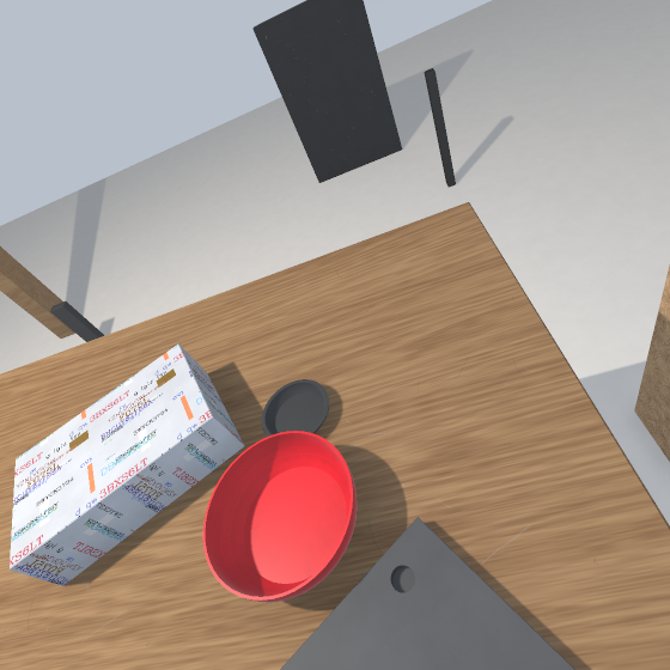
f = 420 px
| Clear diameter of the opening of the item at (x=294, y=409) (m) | 0.071 m |
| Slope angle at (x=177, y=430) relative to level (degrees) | 0 deg |
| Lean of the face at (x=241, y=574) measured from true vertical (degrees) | 34 deg |
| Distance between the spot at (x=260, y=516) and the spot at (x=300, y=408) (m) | 0.119 m |
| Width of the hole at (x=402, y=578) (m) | 0.018 m |
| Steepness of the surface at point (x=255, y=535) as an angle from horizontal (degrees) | 0 deg |
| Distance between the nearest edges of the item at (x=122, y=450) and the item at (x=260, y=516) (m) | 0.045 m |
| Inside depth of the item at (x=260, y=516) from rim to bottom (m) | 0.037 m |
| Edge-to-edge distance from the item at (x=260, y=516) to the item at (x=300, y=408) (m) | 0.013 m |
